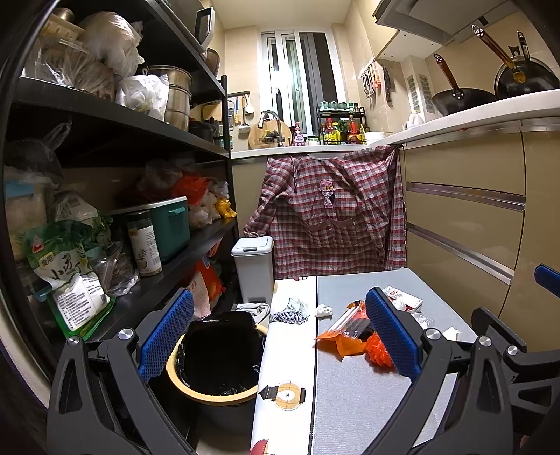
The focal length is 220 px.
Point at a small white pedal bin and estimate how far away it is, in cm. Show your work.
Location: (253, 267)
Endpoints: (237, 271), (273, 270)
Size in pixels = sqrt((273 - 237)**2 + (271 - 270)**2) = 36 px
Actual size ~ 18.3 cm
Depth = focal length * actual size / size in pixels = 220 * 18.3 / 36 = 111.8 cm
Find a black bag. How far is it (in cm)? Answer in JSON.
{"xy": [219, 354], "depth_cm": 53.1}
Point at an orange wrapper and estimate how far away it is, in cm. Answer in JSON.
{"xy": [337, 341], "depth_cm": 37.9}
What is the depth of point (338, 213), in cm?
112.8
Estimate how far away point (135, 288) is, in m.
0.384
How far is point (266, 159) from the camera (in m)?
1.190
